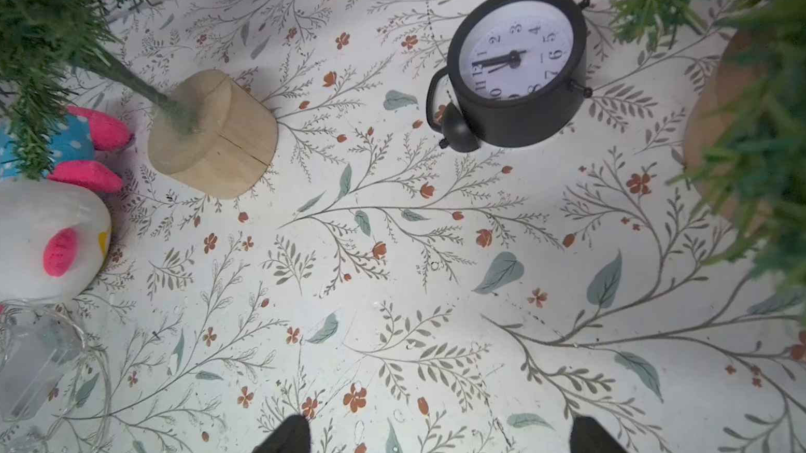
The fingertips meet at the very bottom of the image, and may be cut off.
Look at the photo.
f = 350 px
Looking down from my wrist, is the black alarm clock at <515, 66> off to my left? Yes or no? No
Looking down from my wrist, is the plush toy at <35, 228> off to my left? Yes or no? Yes
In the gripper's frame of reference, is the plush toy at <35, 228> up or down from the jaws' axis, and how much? Go 4 centimeters down.
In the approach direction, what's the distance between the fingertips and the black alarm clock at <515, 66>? 19 centimeters ahead.
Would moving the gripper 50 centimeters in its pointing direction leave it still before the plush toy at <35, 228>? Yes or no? No
